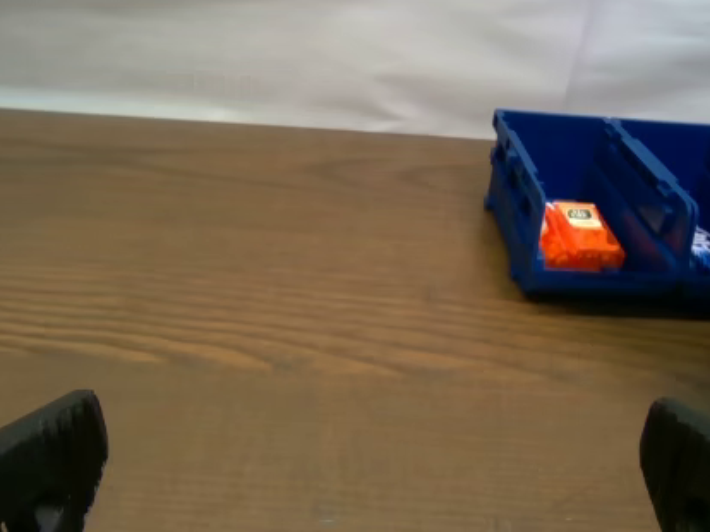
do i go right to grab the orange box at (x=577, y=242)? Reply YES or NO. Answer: YES
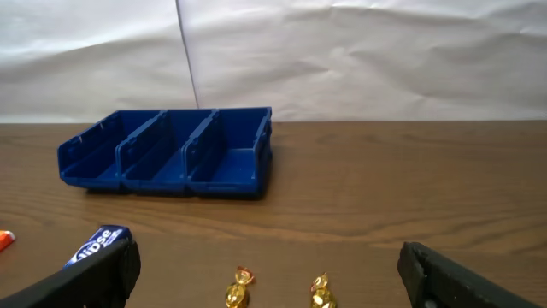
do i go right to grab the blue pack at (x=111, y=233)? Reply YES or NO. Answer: NO
